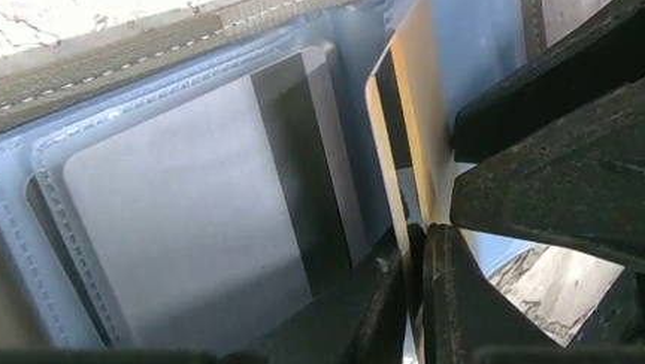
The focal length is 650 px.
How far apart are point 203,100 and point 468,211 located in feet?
0.202

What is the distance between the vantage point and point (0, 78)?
0.108 m

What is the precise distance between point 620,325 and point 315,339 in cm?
25.5

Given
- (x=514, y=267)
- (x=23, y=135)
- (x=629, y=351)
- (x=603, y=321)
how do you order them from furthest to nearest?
(x=603, y=321)
(x=514, y=267)
(x=23, y=135)
(x=629, y=351)

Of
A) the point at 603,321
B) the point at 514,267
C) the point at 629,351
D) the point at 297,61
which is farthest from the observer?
the point at 603,321

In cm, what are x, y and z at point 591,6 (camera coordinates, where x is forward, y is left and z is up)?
(21.0, -9.3, 6.1)

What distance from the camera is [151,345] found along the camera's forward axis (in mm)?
119

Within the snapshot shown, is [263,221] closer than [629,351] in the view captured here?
No

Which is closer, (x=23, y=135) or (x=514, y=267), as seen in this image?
(x=23, y=135)

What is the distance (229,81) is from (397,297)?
48mm

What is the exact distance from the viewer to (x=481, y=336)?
0.081m

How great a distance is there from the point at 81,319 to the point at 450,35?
0.103 m

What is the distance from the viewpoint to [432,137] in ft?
0.484

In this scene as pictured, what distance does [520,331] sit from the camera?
81 millimetres

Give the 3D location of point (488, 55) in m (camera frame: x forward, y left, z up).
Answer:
(0.172, -0.046, 0.035)

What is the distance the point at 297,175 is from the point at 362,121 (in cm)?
1.9

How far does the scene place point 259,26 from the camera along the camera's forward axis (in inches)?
5.20

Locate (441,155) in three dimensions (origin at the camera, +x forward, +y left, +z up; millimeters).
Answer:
(154, -29, 6)

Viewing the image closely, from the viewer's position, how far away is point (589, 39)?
14.6cm

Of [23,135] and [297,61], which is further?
[297,61]

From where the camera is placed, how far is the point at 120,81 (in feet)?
0.388

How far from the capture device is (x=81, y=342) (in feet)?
0.374
